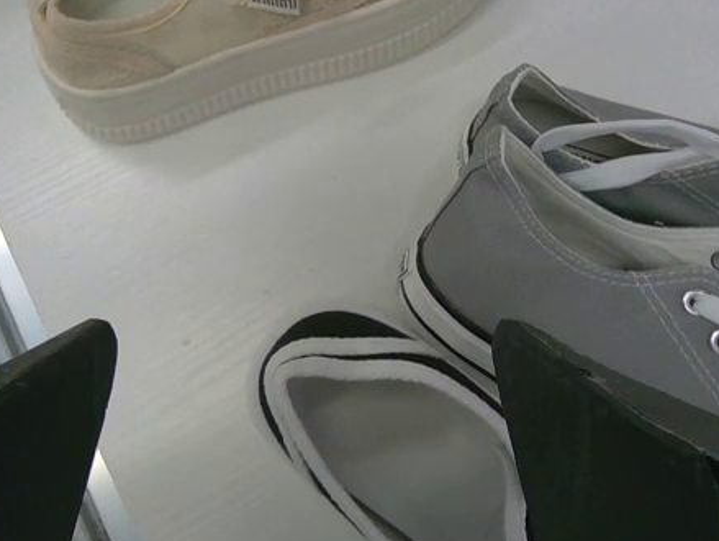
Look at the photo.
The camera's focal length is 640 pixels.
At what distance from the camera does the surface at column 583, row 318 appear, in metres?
about 0.235 metres
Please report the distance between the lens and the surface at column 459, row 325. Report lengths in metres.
about 0.253 metres
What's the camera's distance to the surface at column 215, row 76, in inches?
about 11.6 inches
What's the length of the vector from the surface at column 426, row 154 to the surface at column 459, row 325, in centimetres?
about 10.5 centimetres
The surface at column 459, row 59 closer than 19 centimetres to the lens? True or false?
false
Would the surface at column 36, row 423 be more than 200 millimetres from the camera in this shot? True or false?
false
